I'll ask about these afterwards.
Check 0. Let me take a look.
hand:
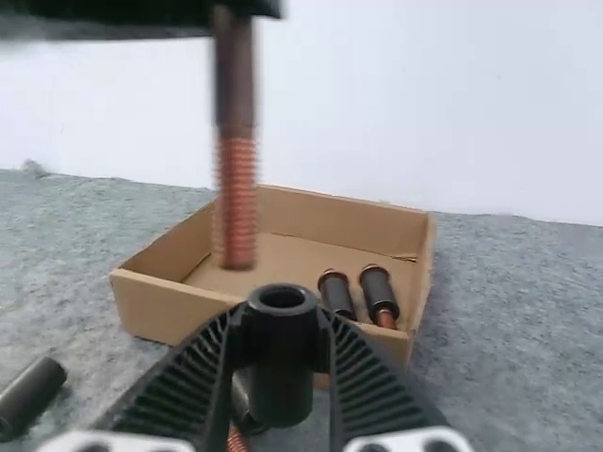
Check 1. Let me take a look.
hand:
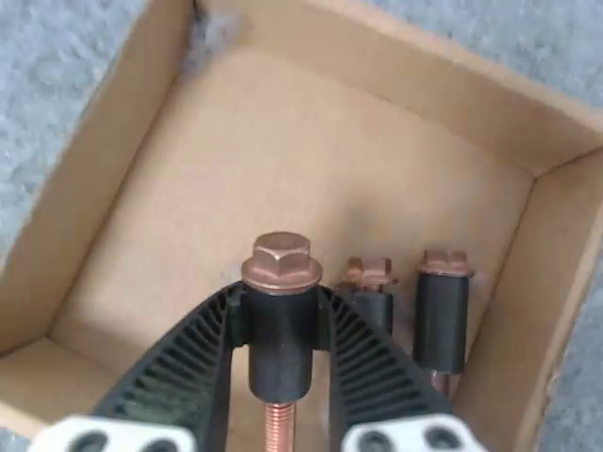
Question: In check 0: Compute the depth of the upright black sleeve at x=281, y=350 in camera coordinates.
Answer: Somewhere near 11.4 centimeters.

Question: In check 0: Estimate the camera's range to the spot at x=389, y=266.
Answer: Approximately 31.6 centimeters.

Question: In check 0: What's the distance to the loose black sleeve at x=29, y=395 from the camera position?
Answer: The loose black sleeve at x=29, y=395 sits about 19.1 centimeters away.

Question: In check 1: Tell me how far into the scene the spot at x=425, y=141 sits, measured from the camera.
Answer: 18.0 centimeters, roughly.

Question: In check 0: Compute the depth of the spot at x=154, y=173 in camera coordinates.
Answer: It's roughly 46.5 centimeters from the lens.

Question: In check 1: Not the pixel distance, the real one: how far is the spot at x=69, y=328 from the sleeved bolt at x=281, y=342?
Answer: 9.7 centimeters

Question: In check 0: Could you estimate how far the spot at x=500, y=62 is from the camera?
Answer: Close to 35.0 centimeters.

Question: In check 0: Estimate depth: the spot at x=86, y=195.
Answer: Estimated at 43.0 centimeters.

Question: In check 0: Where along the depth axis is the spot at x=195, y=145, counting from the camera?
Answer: I'd estimate 44.3 centimeters.

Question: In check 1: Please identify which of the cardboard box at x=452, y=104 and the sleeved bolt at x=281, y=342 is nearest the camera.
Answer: I'd say the sleeved bolt.

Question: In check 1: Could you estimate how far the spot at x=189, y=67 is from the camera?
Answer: Around 18.2 centimeters.

